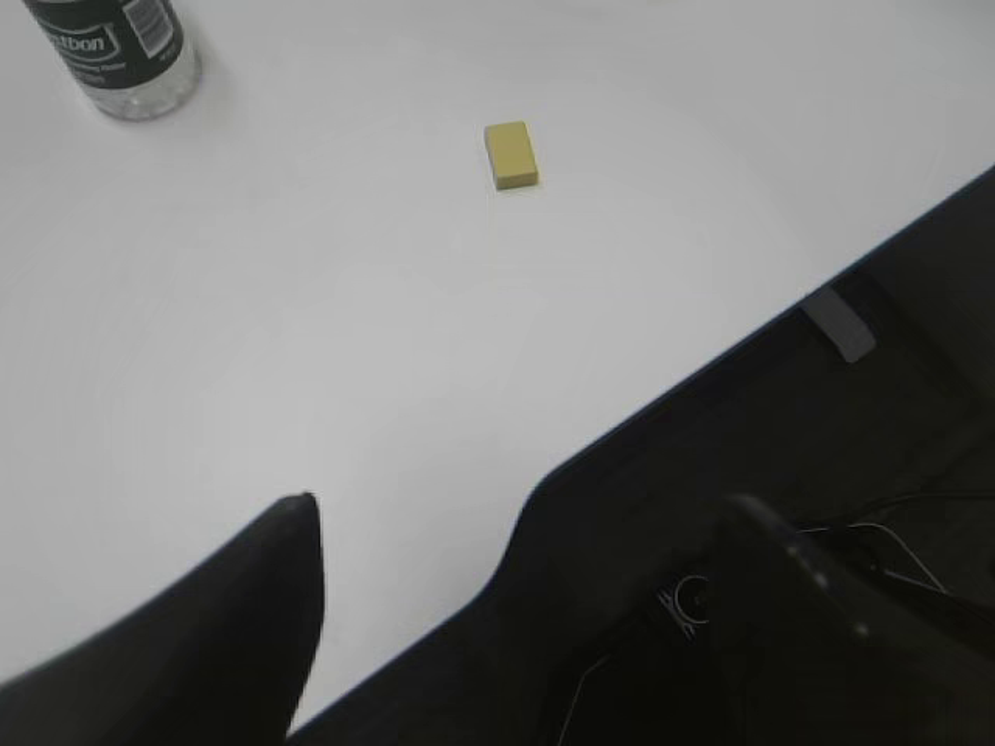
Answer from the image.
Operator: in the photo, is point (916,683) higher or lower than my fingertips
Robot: In the photo, point (916,683) appears lower than the fingertips.
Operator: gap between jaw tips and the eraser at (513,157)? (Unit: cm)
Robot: The fingertips are 28.6 cm from the eraser at (513,157).
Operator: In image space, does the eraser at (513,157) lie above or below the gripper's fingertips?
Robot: In the image, the eraser at (513,157) is above the gripper's fingertips.
